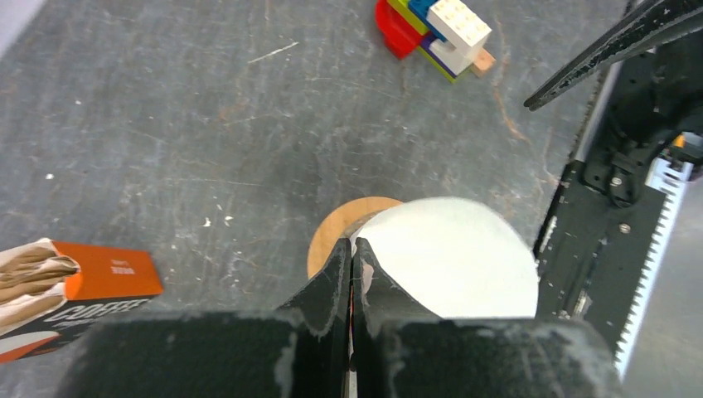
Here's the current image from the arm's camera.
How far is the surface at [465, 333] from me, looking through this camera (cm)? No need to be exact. 3 cm.
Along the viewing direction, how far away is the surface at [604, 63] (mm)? It's roughly 116 mm from the lens.
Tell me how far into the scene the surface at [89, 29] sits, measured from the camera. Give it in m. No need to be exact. 0.47 m or so.
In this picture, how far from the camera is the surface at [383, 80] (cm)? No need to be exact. It's 45 cm away.
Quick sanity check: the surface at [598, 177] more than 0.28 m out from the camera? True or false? true
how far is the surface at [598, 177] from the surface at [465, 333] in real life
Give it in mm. Straight line: 477 mm.
